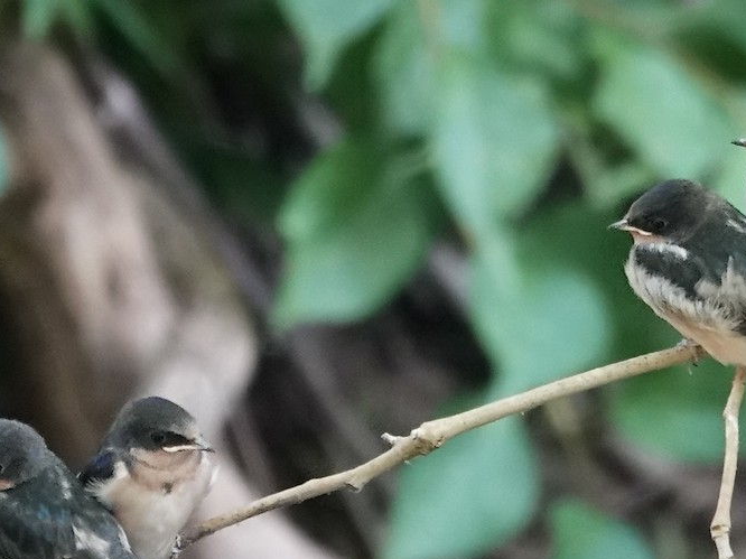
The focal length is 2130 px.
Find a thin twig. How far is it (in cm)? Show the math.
Pixel: (451, 430)
Edge pixels: (182, 542), (693, 345)
Apparent span = √((693 − 182)² + (542 − 345)²) = 548 px
Real span ≈ 20.1 cm
Distance from the camera = focal length × real span / apparent span = 2130 × 20.1 / 548 = 78.1 cm
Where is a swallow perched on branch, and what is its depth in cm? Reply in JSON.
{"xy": [743, 288], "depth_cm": 84.2}
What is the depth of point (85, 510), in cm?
91.9
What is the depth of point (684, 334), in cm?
88.7
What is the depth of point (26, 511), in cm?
92.0
